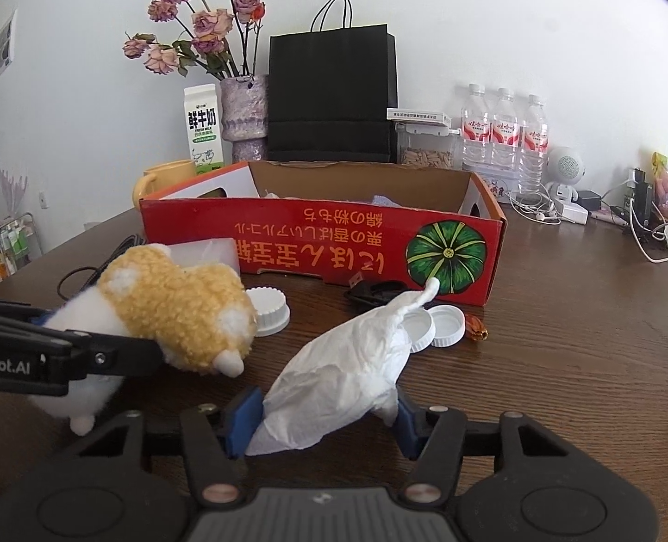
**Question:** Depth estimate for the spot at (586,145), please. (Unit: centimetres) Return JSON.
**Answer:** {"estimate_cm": 57}

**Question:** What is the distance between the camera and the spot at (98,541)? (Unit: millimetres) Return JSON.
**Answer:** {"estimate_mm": 31}

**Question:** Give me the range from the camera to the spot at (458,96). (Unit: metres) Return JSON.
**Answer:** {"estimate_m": 0.63}

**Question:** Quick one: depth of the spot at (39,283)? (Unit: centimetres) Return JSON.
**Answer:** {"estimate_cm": 32}

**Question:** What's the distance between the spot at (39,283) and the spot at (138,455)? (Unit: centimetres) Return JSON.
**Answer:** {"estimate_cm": 42}

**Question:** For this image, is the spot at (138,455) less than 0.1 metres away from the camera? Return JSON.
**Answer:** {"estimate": true}

